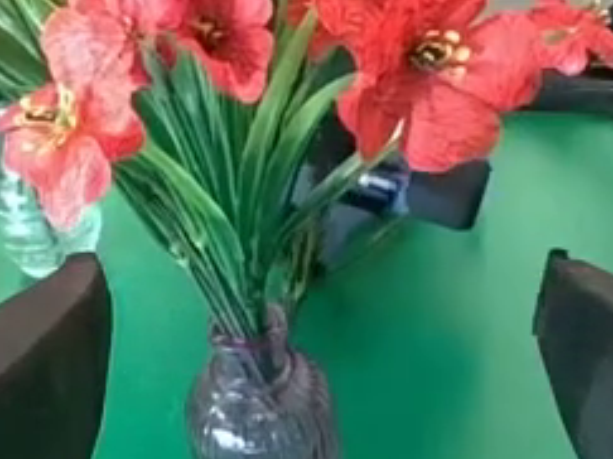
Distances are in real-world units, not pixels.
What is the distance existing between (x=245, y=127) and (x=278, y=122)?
0.014m

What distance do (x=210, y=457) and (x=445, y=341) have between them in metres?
0.204

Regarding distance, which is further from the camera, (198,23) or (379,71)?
(198,23)

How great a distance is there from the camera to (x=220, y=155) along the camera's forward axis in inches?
8.65

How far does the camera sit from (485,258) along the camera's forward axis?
54.0 cm

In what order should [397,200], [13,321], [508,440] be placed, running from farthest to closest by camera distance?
[397,200], [508,440], [13,321]

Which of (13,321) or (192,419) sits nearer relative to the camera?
(13,321)

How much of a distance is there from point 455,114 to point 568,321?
0.157 ft

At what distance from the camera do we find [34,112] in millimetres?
137

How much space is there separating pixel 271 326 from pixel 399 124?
0.537 feet

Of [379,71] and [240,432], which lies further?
[240,432]

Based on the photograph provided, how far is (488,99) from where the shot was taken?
5.38 inches

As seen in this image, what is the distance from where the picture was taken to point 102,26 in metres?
0.136

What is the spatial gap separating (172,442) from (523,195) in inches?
12.31

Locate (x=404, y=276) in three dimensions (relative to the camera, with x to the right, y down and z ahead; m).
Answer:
(0.061, 0.028, 0.530)

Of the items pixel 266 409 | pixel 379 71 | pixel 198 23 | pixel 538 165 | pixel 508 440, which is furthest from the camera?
pixel 538 165

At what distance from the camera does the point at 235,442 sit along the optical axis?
305 millimetres

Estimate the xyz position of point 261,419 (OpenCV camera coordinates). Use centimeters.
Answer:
(-1.7, 6.8, 30.4)

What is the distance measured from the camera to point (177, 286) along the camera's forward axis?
1.782 ft

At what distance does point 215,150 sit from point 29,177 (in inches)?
3.38

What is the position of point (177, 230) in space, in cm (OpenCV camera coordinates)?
(-4.2, 0.0, 26.6)

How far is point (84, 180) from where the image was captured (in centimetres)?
13.0

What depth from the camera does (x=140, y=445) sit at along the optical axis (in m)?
0.429
